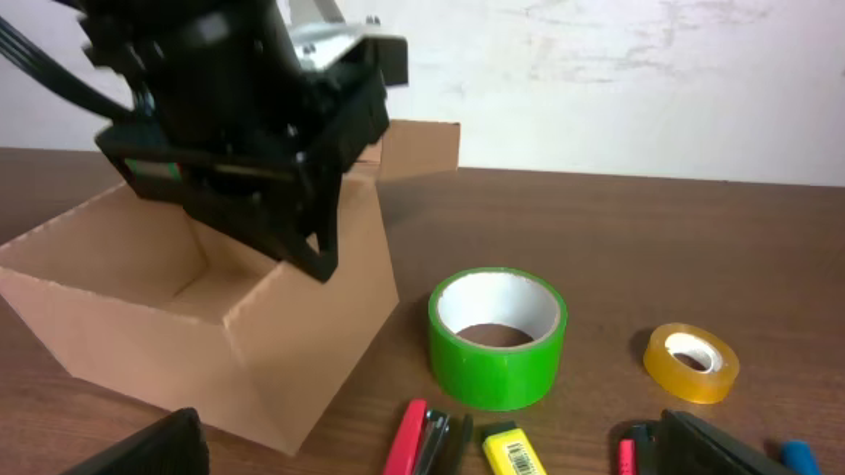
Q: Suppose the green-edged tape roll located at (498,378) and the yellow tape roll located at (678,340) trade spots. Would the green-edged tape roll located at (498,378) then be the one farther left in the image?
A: no
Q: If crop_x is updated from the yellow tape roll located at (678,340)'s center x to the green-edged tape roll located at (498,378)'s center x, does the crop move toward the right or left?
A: left
